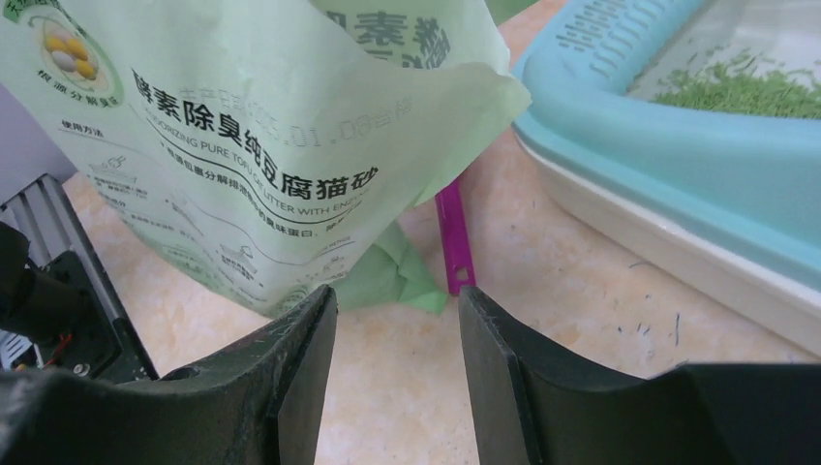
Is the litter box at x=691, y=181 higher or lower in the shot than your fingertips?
The litter box at x=691, y=181 is higher in the shot.
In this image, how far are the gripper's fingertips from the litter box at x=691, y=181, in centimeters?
Distance is 19.3 centimeters.
